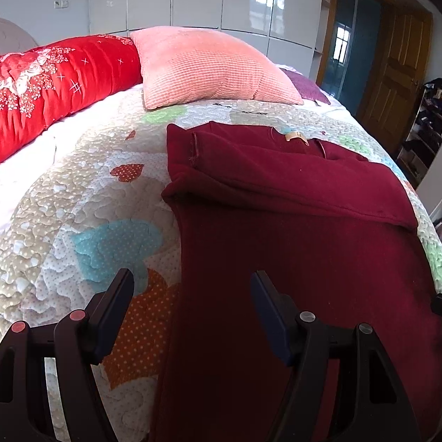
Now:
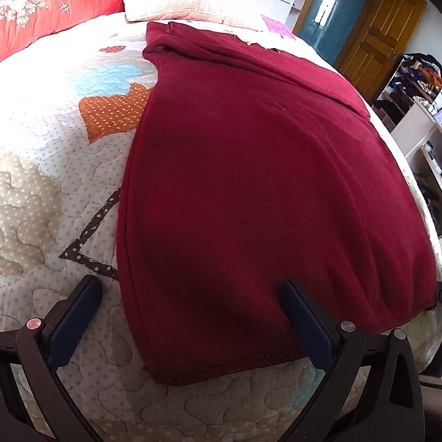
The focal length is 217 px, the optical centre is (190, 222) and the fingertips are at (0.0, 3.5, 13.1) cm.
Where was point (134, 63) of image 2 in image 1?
[152, 213]
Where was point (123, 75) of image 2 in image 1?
[139, 246]
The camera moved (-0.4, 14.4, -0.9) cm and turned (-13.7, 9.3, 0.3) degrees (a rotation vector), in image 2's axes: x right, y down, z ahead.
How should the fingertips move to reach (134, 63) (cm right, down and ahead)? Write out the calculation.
Same point in image 1: (152, 213)
Lens distortion: too large to triangulate
Depth: about 21.9 cm
Right of the camera: about -7.3 cm
Down from the camera: about -20.6 cm
Offset = (right, down, depth) - fingertips = (-7.3, -20.6, 21.9) - (0.0, 3.5, 13.1) = (-7.3, -24.1, 8.8) cm
Between the fingers? no
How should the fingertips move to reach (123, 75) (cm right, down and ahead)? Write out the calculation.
Same point in image 1: (139, 246)
Lens distortion: too large to triangulate
Depth: about 19.8 cm
Right of the camera: about -7.6 cm
Down from the camera: about -16.7 cm
Offset = (right, down, depth) - fingertips = (-7.6, -16.7, 19.8) - (0.0, 3.5, 13.1) = (-7.6, -20.2, 6.7) cm
Between the fingers? no
